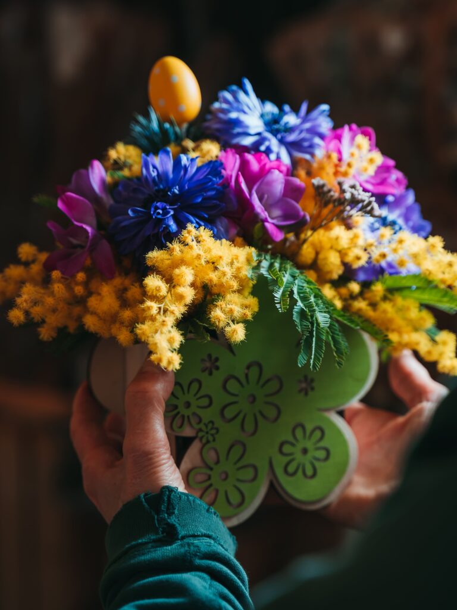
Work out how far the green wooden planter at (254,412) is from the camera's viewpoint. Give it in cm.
~63.3cm.
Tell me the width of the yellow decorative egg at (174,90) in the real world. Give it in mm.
~35mm.
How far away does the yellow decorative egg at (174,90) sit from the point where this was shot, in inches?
~25.6in.
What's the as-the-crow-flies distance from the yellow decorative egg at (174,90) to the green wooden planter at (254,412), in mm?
~221mm.
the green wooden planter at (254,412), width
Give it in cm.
~17.6cm.
